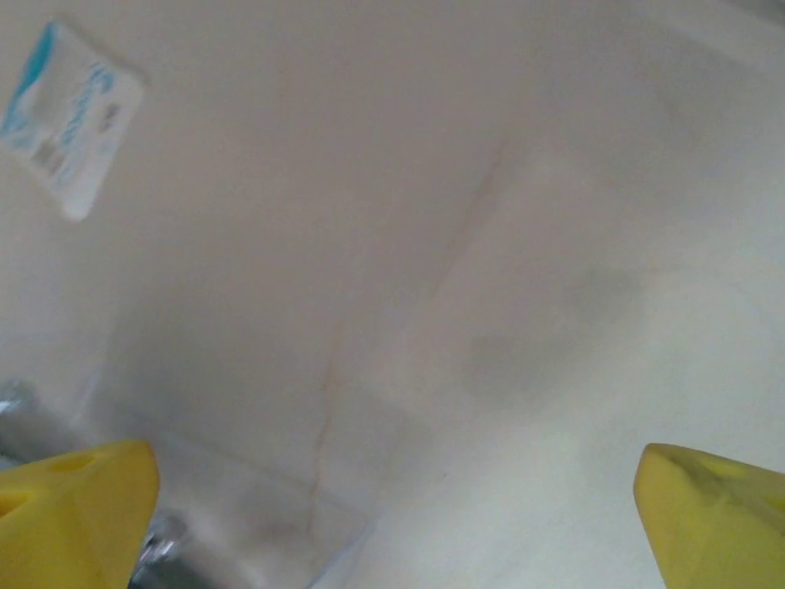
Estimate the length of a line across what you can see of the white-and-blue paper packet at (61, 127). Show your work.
True span ≈ 9.3 cm
Edge pixels: (38, 178), (97, 51)
Span in pixels = sqrt((97 - 38)^2 + (178 - 51)^2) = 140 px
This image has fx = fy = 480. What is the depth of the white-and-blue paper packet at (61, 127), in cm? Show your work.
Depth = focal length * true span / span in pixels = 480 * 9.3 / 140 = 31.9 cm
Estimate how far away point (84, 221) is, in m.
0.305
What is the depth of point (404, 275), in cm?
22.1
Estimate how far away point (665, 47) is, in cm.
18.3
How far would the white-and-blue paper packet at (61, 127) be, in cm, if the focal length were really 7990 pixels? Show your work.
Depth = focal length * true span / span in pixels = 7990 * 9.3 / 140 = 530.8 cm
